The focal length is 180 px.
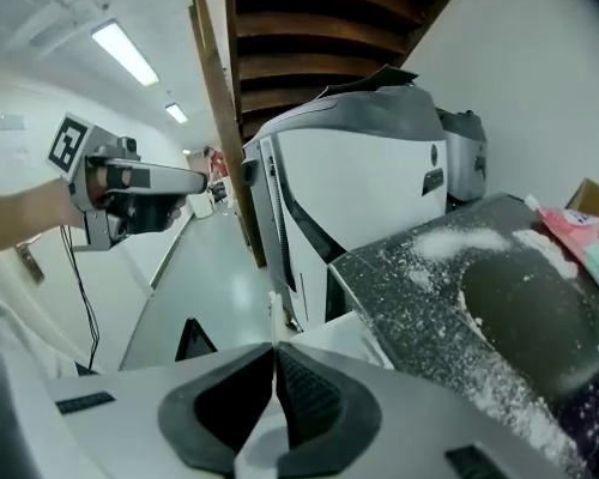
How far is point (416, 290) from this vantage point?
136mm

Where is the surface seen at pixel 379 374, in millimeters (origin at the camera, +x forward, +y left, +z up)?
(63, -36, -56)

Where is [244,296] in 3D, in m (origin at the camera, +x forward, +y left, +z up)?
(1.371, 0.437, -0.462)

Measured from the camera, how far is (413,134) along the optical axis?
330mm

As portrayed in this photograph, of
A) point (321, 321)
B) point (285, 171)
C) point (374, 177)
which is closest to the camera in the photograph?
point (374, 177)

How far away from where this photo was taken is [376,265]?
16.8 cm

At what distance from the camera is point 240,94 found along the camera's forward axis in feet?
3.180

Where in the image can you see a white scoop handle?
(246,465)

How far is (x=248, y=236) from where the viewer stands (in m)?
1.535

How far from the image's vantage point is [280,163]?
1.558 ft

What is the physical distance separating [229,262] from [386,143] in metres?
1.848

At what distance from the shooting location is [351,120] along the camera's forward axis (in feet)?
1.030

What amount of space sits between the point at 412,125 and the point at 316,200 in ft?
0.890

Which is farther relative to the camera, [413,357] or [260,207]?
[260,207]

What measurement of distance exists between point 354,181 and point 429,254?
228 mm

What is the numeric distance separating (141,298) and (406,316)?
7.043ft

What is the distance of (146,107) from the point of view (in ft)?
7.024

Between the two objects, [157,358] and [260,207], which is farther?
[157,358]
